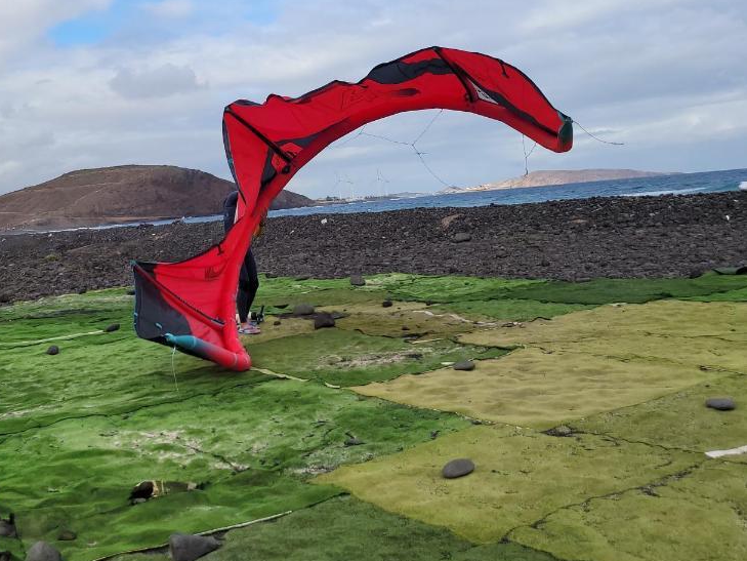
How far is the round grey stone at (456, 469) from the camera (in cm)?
469.1
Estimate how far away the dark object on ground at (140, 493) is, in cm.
487.9
